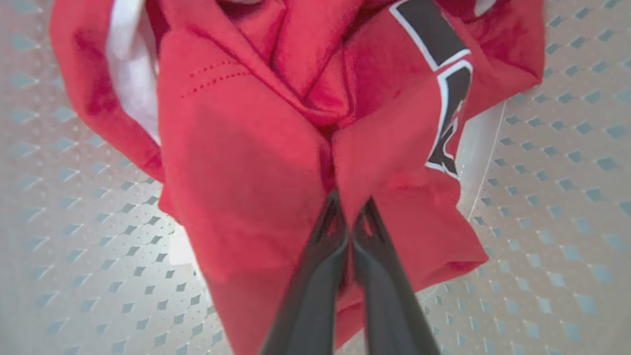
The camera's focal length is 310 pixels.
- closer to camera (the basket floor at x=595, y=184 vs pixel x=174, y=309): The basket floor at x=595, y=184.
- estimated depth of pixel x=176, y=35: 4.0 inches.
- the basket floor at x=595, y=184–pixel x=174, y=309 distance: 8.4 inches.
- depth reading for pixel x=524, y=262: 5.7 inches.
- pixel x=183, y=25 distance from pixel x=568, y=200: 6.7 inches.
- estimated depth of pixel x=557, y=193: 5.3 inches.
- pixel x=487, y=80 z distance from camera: 5.9 inches.
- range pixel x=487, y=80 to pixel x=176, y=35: 5.6 inches.
